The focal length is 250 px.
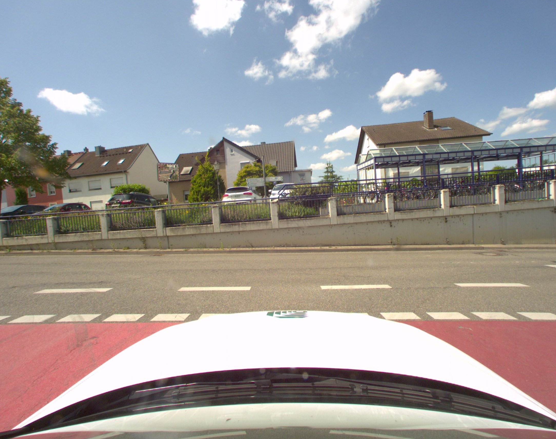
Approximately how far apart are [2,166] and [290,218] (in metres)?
16.1

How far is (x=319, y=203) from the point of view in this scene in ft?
37.9

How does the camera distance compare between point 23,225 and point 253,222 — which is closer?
point 253,222

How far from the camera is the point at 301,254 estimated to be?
9.86 metres

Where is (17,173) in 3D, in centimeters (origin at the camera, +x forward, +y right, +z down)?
(1375, -1406, -248)

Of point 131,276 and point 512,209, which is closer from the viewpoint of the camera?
point 131,276

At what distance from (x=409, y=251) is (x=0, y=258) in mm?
17214

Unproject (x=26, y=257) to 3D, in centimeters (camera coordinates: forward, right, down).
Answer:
(1082, -1065, 158)

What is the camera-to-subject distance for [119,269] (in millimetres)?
7611

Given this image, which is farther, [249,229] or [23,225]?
[23,225]

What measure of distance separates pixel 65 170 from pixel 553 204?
27200mm

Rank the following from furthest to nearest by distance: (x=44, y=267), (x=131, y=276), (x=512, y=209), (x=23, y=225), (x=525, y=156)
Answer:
(x=525, y=156) > (x=23, y=225) > (x=512, y=209) > (x=44, y=267) > (x=131, y=276)

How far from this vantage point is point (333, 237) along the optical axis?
11007mm

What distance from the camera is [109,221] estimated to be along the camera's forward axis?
37.5ft

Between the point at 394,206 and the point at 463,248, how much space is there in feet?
10.9

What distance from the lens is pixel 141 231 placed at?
36.6 feet

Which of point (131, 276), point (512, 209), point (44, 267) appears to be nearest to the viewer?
point (131, 276)

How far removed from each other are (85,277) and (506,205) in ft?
52.7

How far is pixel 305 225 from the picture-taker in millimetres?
10900

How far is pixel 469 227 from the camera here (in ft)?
36.3

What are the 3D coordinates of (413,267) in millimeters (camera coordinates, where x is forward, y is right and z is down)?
(7209, 3990, 1386)

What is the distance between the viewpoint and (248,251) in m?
10.6

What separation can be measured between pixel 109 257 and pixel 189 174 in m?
24.0
